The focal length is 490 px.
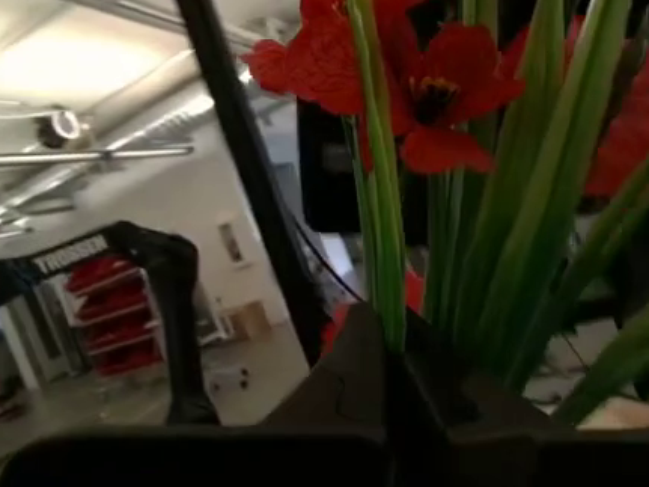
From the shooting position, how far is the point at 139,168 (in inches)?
211.58

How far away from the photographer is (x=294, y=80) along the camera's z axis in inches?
4.12

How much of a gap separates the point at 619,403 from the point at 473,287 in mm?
627

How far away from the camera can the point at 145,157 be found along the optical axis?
537.6 cm

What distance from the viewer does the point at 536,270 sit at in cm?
10.4

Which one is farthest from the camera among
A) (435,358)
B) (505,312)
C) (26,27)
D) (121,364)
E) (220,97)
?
(121,364)

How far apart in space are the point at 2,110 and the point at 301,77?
16.118 feet

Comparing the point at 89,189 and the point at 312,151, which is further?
the point at 89,189

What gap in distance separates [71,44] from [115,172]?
1.769m

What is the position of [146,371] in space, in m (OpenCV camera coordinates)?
(-1.702, 1.227, 4.724)

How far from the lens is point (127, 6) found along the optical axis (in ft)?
11.912

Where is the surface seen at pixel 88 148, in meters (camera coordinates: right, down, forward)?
(-2.372, -0.953, 4.938)

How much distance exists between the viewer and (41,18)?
343.0 cm

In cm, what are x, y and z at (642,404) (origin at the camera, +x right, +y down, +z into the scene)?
(38.7, 19.7, 58.3)

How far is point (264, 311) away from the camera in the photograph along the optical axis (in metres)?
5.353

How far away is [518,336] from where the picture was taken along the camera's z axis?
0.106 m

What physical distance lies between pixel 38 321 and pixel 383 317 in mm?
5523

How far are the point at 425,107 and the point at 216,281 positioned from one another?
17.907 feet

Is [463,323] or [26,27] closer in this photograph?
[463,323]

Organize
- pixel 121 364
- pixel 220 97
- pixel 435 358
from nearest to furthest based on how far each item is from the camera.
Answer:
pixel 435 358 < pixel 220 97 < pixel 121 364

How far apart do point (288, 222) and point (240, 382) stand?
3.836 m

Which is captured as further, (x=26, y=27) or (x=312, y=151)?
(x=26, y=27)

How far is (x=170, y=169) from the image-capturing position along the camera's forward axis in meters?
5.372
